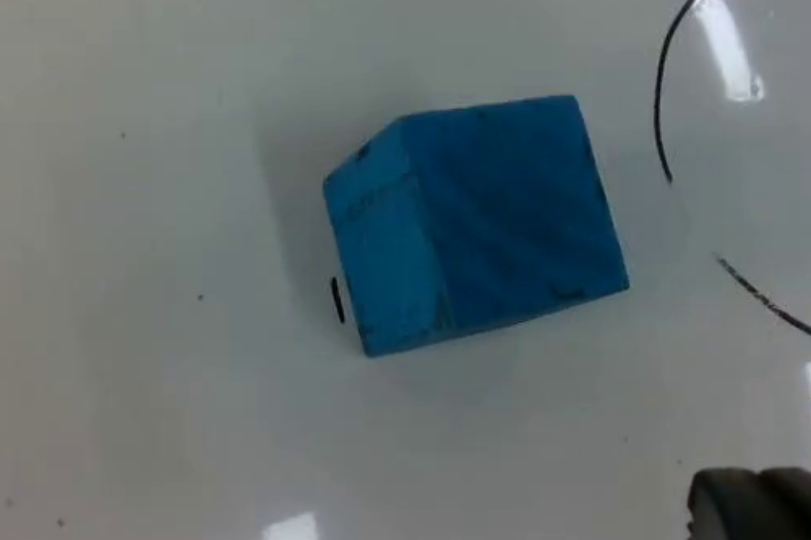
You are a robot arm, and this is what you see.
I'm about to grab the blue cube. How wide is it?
6.9 cm
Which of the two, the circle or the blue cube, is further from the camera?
The circle
